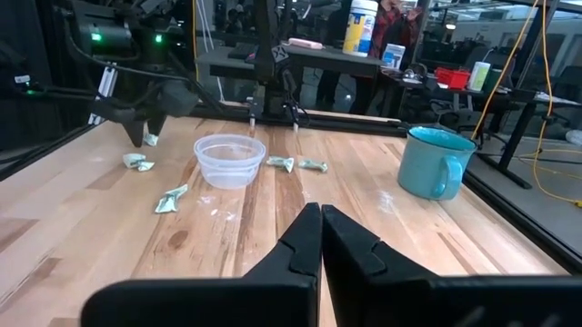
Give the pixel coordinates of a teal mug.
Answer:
[435, 162]

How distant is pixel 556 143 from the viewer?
3.592 meters

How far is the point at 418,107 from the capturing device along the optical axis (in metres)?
3.127

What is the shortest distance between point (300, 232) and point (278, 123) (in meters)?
0.666

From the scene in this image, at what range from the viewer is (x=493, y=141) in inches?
138.87

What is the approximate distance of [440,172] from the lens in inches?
17.96

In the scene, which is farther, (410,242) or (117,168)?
(117,168)

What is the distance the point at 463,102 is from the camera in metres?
2.719

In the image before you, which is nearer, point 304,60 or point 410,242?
point 410,242

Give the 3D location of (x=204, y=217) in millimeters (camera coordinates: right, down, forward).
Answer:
(-113, 67, 371)

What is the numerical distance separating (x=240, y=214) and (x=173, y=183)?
124 mm

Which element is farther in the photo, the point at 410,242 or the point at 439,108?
the point at 439,108

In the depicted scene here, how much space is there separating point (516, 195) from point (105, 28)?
3016 mm

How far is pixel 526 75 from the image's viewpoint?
319.9 centimetres

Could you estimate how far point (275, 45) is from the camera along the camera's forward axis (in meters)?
0.643

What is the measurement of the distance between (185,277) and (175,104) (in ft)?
0.952

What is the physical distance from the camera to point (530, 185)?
2.647 m

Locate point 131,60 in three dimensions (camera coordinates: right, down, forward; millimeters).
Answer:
(-243, -156, 438)
